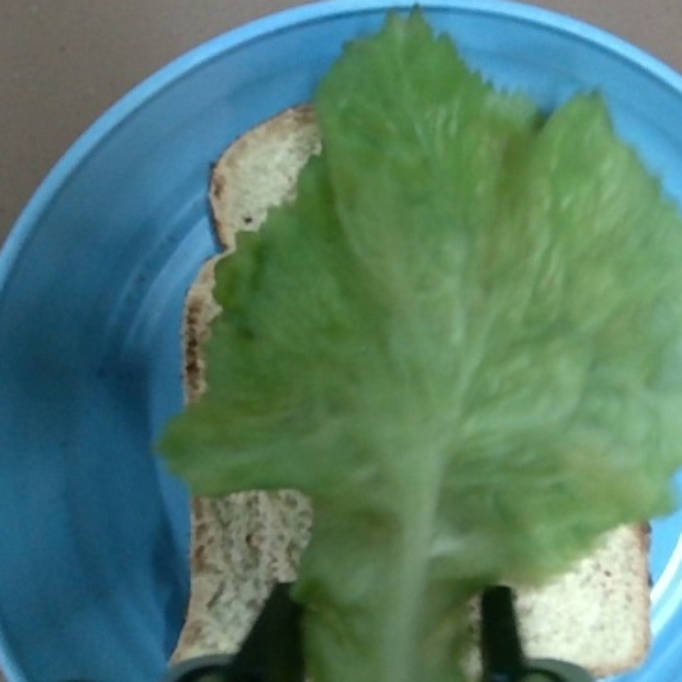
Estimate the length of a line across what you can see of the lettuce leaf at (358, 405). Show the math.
Physical size: about 9.1 cm
Endpoints: (215, 324), (596, 539)
Apparent size = sqrt((596 - 215)^2 + (539 - 324)^2) = 437 px
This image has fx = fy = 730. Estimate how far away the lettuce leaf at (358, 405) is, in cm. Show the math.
Depth = focal length * physical size / apparent size = 730 * 9.1 / 437 = 15.2 cm
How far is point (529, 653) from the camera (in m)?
0.158
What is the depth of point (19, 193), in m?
0.171
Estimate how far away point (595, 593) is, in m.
0.161
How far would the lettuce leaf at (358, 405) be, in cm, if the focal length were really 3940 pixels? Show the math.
Depth = focal length * physical size / apparent size = 3940 * 9.1 / 437 = 82.0 cm
